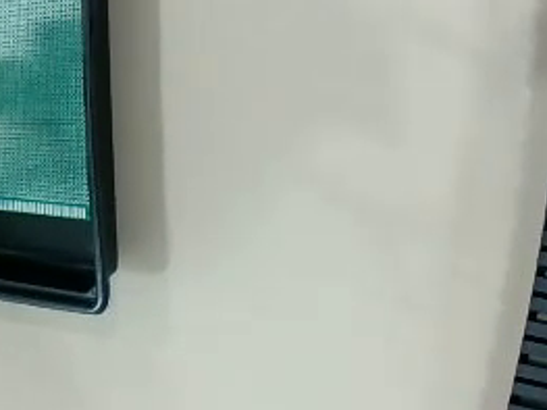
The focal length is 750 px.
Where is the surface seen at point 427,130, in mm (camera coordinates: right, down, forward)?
(58, -28, 275)

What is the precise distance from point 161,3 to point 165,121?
2.03 inches

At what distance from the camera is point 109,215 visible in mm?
313

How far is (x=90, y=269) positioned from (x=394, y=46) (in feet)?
0.564

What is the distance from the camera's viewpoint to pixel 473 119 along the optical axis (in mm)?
267

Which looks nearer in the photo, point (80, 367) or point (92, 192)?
point (92, 192)

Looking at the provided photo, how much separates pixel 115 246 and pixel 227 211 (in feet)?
0.178

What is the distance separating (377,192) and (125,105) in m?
0.119

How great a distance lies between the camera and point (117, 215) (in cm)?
33.5

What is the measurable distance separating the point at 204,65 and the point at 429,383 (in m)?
0.159

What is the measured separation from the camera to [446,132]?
272mm

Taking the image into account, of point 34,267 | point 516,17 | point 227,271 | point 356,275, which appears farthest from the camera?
point 34,267

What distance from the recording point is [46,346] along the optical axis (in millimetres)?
367

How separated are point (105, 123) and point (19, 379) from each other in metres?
0.163

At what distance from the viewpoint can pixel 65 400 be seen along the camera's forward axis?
14.50 inches

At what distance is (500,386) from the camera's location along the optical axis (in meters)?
0.278

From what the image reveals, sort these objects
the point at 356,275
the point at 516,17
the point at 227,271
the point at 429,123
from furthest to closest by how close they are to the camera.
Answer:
the point at 227,271
the point at 356,275
the point at 429,123
the point at 516,17

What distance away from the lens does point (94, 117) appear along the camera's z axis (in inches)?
11.81

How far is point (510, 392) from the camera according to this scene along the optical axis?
253 millimetres

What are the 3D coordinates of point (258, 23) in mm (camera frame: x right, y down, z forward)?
(-5, -73, 293)

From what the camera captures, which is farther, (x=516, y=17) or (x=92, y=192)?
(x=92, y=192)

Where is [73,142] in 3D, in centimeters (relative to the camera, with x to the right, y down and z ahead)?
(-9.3, -3.0, 33.7)

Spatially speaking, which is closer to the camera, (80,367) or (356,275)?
(356,275)
